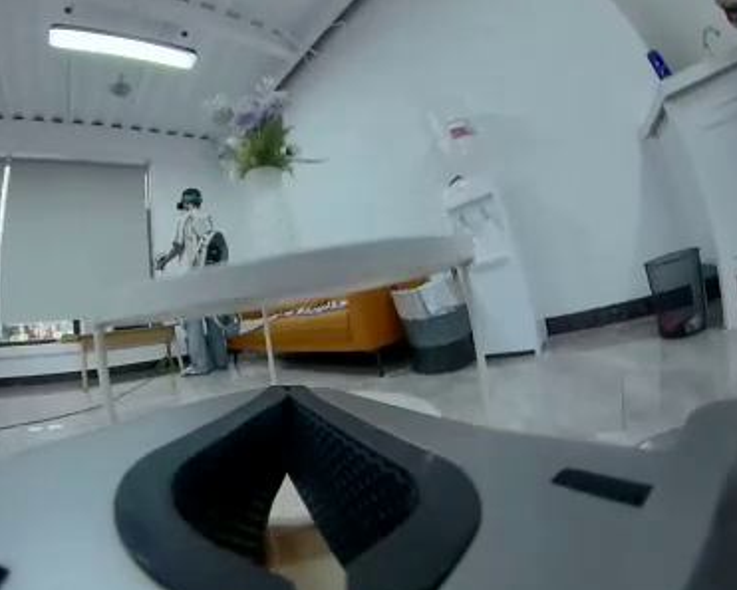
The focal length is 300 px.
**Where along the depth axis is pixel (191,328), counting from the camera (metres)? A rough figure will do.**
Roughly 2.2 m

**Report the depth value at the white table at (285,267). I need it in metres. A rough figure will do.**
Roughly 0.2 m

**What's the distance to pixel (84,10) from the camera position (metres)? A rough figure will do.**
Roughly 0.9 m

